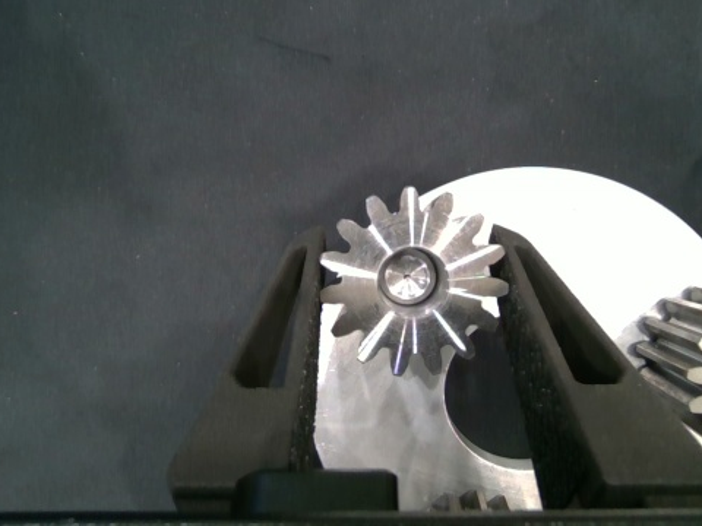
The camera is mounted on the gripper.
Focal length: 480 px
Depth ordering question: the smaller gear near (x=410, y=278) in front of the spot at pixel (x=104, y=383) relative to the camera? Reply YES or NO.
YES

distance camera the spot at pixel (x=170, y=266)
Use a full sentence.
From where the picture was taken, the spot at pixel (x=170, y=266) is about 16.6 centimeters away.

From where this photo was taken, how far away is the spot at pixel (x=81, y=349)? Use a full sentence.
The depth of the spot at pixel (x=81, y=349) is 17.1 centimeters.

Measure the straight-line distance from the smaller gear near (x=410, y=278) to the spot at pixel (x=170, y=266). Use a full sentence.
As the crow flies, the smaller gear near (x=410, y=278) to the spot at pixel (x=170, y=266) is 9.8 centimeters.

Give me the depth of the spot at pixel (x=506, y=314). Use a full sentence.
The depth of the spot at pixel (x=506, y=314) is 10.5 centimeters.

